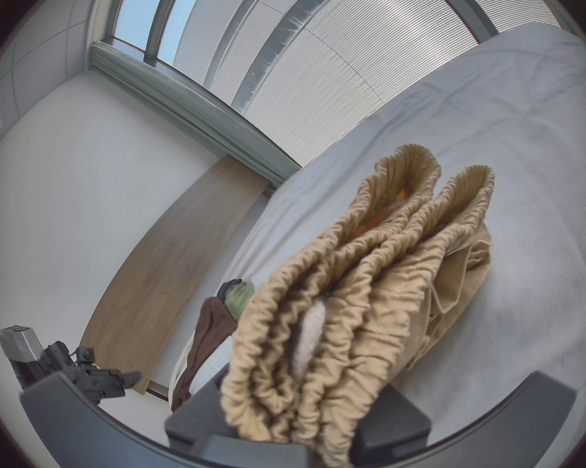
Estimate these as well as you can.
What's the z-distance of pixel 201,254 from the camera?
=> 87.2 centimetres
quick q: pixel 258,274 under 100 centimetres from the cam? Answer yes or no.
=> yes
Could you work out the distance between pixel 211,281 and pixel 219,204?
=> 46.5 centimetres
